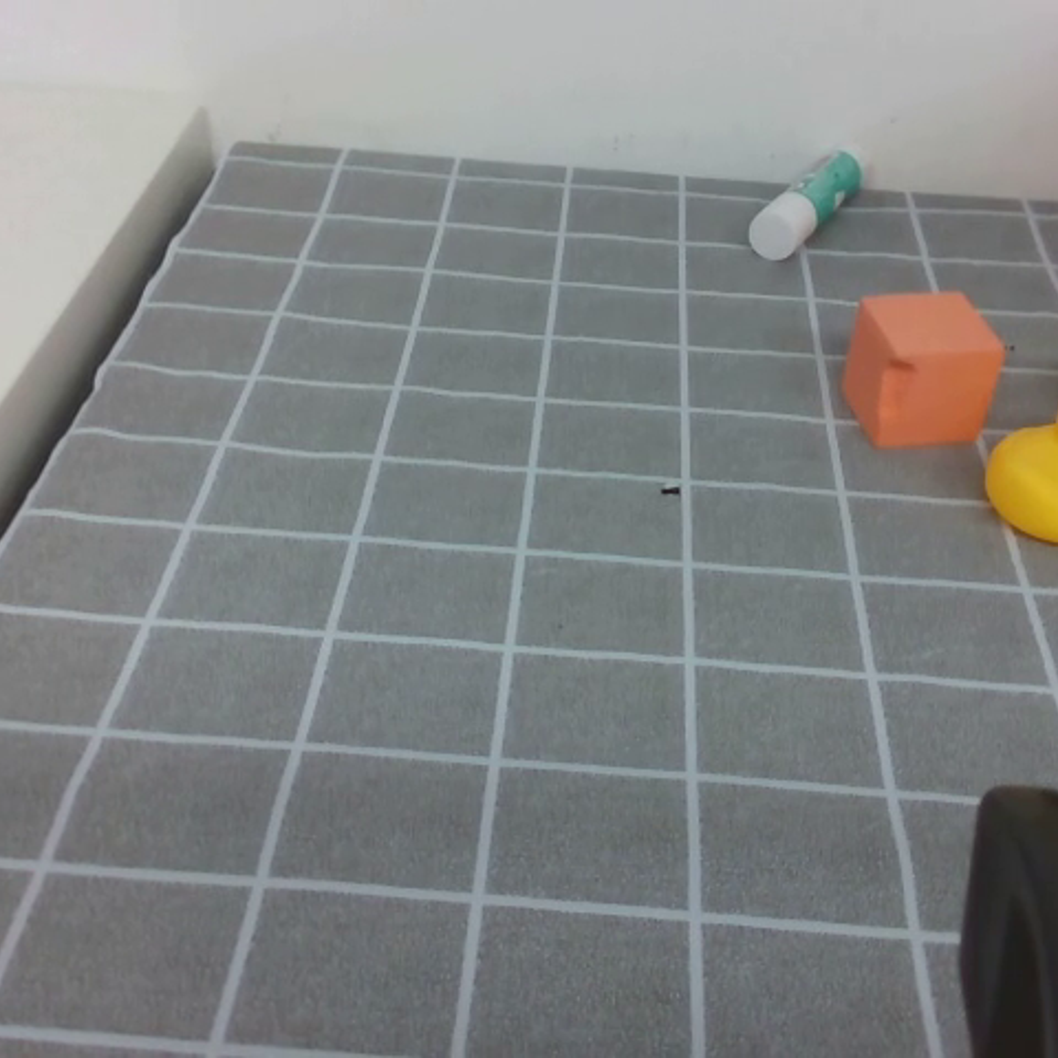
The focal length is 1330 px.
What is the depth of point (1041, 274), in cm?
53.8
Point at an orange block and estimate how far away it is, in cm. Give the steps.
Position in the image: (924, 353)
Opposite edges: (845, 370), (997, 370)
Size in pixels = 997 − 845 = 152 px
True size ≈ 5.0 cm
Distance from the camera = focal length × true size ÷ size in pixels = 1330 × 5.0 ÷ 152 = 43.8 cm
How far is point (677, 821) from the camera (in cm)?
32.5
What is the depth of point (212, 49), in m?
0.582
